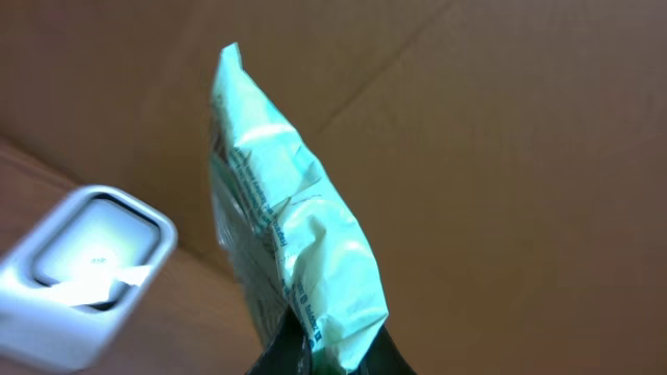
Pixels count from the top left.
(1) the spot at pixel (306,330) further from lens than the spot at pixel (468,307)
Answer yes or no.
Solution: No.
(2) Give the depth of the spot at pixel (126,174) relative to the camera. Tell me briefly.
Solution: I'd say 0.37 m.
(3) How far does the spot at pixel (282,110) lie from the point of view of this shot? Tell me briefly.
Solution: 0.31 m or so.
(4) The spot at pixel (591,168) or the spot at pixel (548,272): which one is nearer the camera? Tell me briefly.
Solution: Should be the spot at pixel (591,168).
